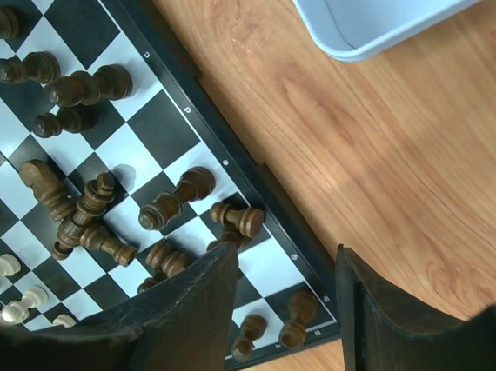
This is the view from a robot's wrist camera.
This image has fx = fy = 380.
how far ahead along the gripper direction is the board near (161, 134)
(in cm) 7 cm
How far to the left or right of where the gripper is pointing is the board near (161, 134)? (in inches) left by 3 in
